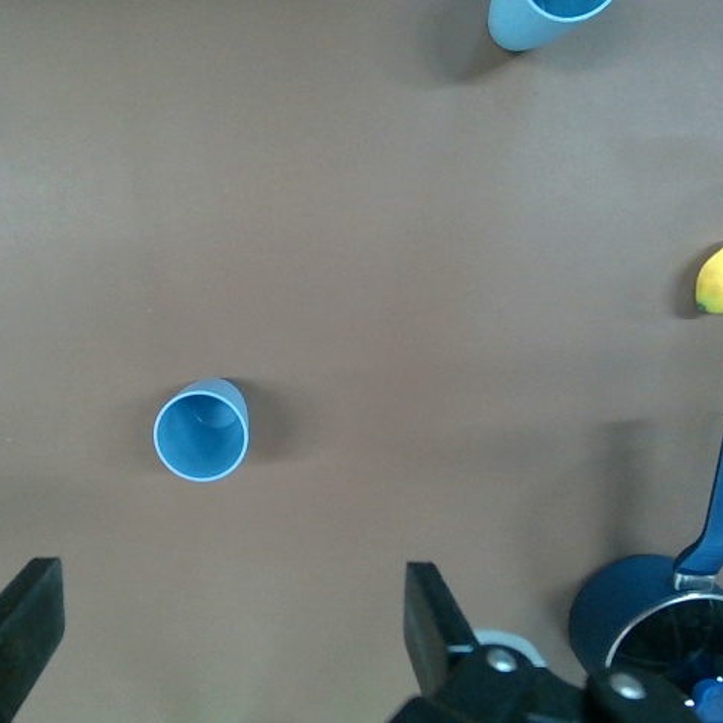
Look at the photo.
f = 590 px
(1) is the outermost cup at 202,436 on the gripper's right side
Solution: nope
(2) How far past the fingertips, in the pointing direction, is the outermost cup at 202,436? Measure in centimetres. Round it. Say it as you would aloud.
Solution: forty centimetres
